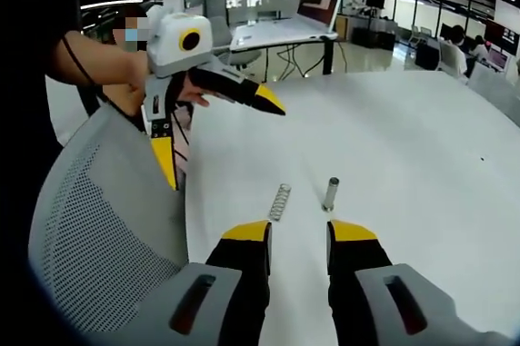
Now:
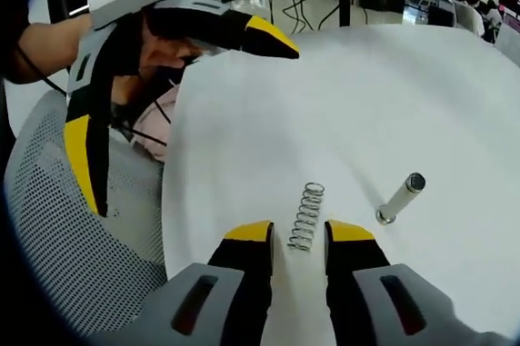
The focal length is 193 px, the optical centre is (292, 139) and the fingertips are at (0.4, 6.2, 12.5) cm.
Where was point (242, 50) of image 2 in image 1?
[251, 106]
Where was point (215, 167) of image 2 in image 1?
[224, 179]
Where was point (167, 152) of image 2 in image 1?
[187, 165]
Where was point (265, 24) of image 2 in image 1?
[267, 90]
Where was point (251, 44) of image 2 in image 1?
[257, 103]
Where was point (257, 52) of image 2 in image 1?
[260, 108]
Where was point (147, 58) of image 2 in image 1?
[183, 96]
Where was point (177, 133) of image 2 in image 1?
[195, 152]
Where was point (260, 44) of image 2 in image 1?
[262, 104]
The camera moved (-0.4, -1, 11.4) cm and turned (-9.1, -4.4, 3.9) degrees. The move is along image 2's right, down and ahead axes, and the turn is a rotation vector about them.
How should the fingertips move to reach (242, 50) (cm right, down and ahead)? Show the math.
Match in image 1: (251, 106)
Lens distortion: too large to triangulate
Depth ≈ 13.9 cm
Right of the camera ≈ -4.0 cm
Down from the camera ≈ -7.2 cm
Offset = (right, down, depth) - fingertips = (-4.0, -7.2, 13.9) - (0.4, 6.2, 12.5) = (-4.4, -13.4, 1.4) cm
Would the fingertips close on that exact spot? no
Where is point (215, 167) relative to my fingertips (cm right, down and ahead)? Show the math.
Match in image 1: (224, 179)
Lens distortion: small
Without the rotation = (224, 179) rotated by (9.1, 4.4, -3.9) degrees = (243, 151)
Shift in x = 243 - 215 = 28 px
Pixels from centre = 243 - 292 = -49 px
Depth = (focal length · move right - pixels from centre · move ahead) / shift = (193 · (-0.4) - (-49) · 11.4) / 28 = (-77.2 - (-558.6)) / 28 = 481.4 / 28 = 17.2 cm
Right of the camera ≈ -7.3 cm
Down from the camera ≈ 2.6 cm
Offset = (right, down, depth) - fingertips = (-7.3, 2.6, 17.2) - (0.4, 6.2, 12.5) = (-7.7, -3.6, 4.7) cm
Would the fingertips close on that exact spot? no
